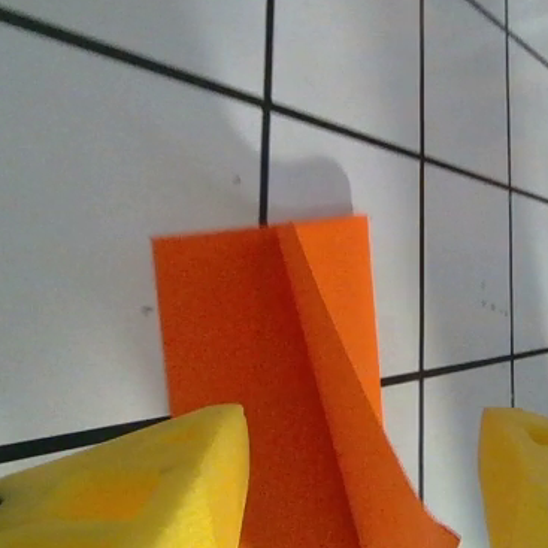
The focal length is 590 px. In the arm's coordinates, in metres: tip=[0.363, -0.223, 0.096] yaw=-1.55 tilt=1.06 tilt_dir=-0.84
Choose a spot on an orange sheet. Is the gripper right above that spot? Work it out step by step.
Orange sheet: at (268, 309)
Where the gripper would land: (79, 387)
Gap right in the image ≈ 0.063 m
Gap up in the image ≈ 0.019 m
Image right, in the arm's axes = (cos(yaw), sin(yaw)) = (cos(-1.55), sin(-1.55)) = (0.021, -1.000)
Image up, in the arm's axes = (-sin(yaw), cos(yaw)) = (1.000, 0.021)
Move = gap right * image right + gap up * image up = 0.063 * (0.021, -1.000) + 0.019 * (1.000, 0.021) = (0.020, -0.063) m
Goal = tip + move = (0.363, -0.223) + (0.020, -0.063) = (0.383, -0.286) m
Length of the move = sqrt(0.020^2 + (-0.063)^2) = 0.066 m
Lined up (within 0.02 m)? 0.066 >= 0.02, so no
